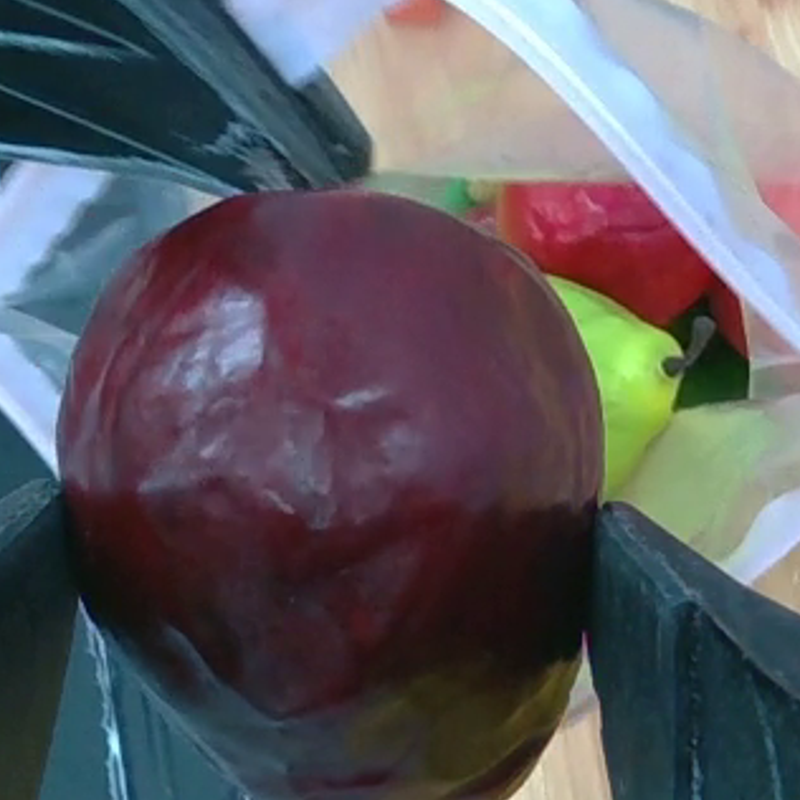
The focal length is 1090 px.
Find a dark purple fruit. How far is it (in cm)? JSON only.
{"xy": [327, 426], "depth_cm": 11.6}
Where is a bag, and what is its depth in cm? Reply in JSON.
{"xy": [603, 97], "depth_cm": 13.1}
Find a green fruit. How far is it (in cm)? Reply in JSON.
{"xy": [641, 363], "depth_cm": 28.1}
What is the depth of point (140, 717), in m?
0.461
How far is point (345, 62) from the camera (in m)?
0.170
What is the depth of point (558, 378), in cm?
13.3
